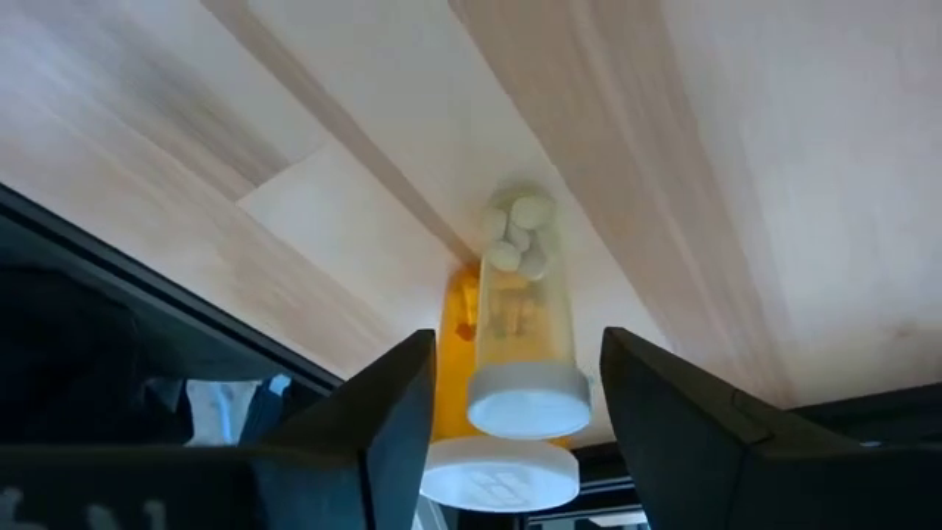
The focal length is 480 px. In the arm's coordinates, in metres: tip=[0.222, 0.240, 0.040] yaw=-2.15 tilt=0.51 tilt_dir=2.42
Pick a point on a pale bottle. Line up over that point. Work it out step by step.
Pale bottle: pixel (518, 318)
Spot straight below the gripper: (521, 348)
Offset right in the picture ≈ 0.000 m
Offset up in the picture ≈ 0.000 m
Picture right, in the arm's axes = (cos(yaw), sin(yaw)) = (cos(-2.15), sin(-2.15)) = (-0.547, -0.837)
Picture up, in the arm's axes = (-sin(yaw), cos(yaw)) = (0.837, -0.547)
Move = offset right × picture right + offset up × picture up = 0.000 × (-0.547, -0.837) + 0.000 × (0.837, -0.547) = (0.000, 0.000) m
New position = tip + move = (0.222, 0.240) + (0.000, 0.000) = (0.222, 0.240) m
Distance to move = √(0.000² + 0.000²) = 0.000 m
Lined up to begin with (within 0.02 m)? 0.000 < 0.02, so yes
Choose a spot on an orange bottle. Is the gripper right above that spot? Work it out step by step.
Orange bottle: pixel (493, 464)
Spot straight below the gripper: (521, 348)
Offset right in the picture ≈ -0.004 m
Offset up in the picture ≈ -0.021 m
Picture right, in the arm's axes = (cos(yaw), sin(yaw)) = (cos(-2.15), sin(-2.15)) = (-0.547, -0.837)
Picture up, in the arm's axes = (-sin(yaw), cos(yaw)) = (0.837, -0.547)
Move = offset right × picture right + offset up × picture up = -0.004 × (-0.547, -0.837) + (-0.021) × (0.837, -0.547) = (-0.015, 0.015) m
New position = tip + move = (0.222, 0.240) + (-0.015, 0.015) = (0.207, 0.255) m
Distance to move = √((-0.015)² + 0.015²) = 0.021 m
Lined up (within 0.02 m)? 0.021 ≥ 0.02, so no
